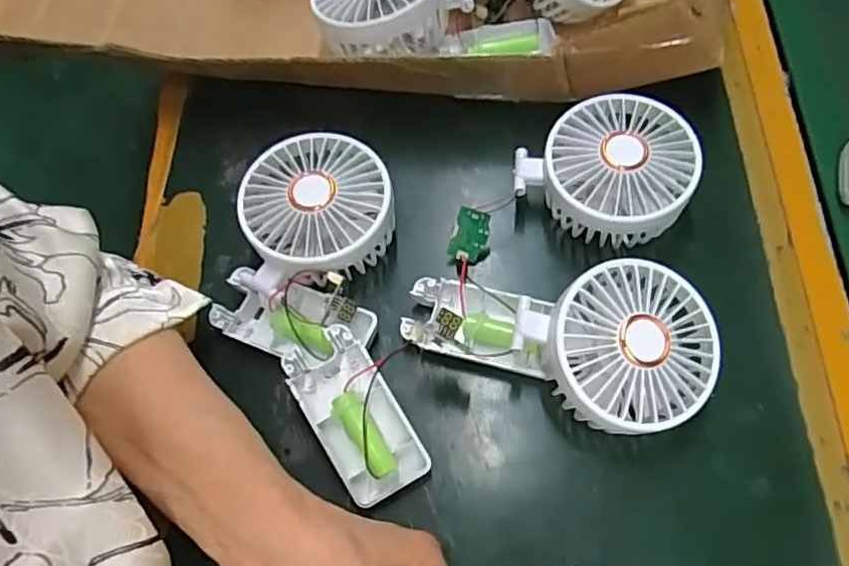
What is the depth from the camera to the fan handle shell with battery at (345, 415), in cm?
32.6
